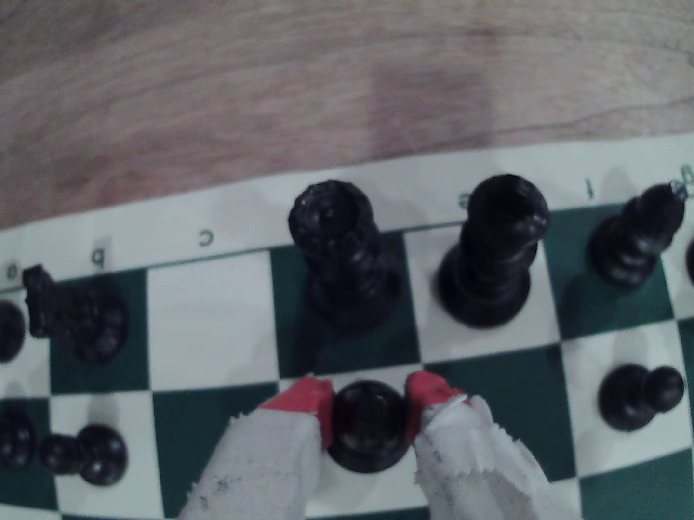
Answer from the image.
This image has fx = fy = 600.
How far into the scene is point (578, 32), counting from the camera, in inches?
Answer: 7.1 inches.
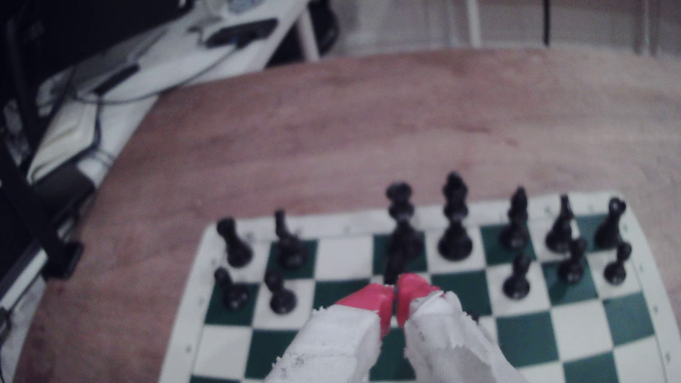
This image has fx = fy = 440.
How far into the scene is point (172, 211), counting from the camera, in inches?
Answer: 14.3 inches.
